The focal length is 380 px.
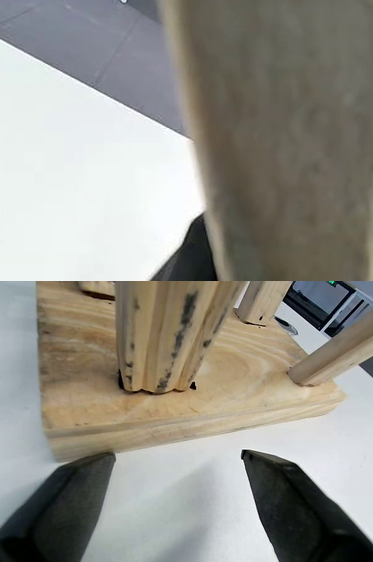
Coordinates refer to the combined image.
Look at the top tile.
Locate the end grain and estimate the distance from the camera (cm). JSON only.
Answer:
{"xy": [296, 177], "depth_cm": 5.2}

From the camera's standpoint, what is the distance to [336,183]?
0.050 metres

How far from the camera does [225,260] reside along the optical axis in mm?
55

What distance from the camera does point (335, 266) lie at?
50 mm

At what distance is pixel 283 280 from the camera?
0.052 meters

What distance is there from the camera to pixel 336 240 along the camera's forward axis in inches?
1.97

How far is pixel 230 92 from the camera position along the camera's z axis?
0.173 feet

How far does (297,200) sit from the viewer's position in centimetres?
5.1

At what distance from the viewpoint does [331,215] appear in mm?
50
